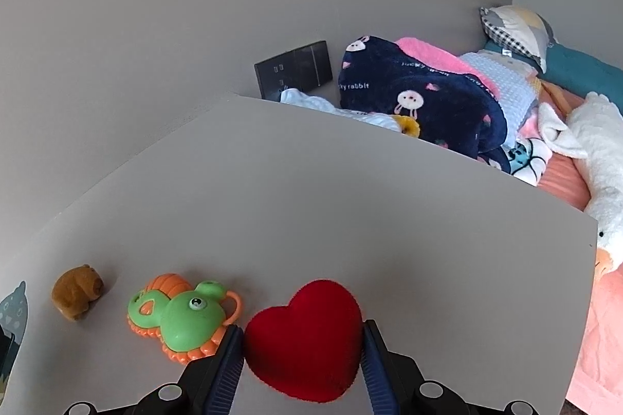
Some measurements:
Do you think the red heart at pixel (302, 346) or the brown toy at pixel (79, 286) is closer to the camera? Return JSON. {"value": "red heart"}
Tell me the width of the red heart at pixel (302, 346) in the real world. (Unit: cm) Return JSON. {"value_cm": 4.4}
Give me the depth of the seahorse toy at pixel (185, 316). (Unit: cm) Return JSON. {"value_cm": 16.1}
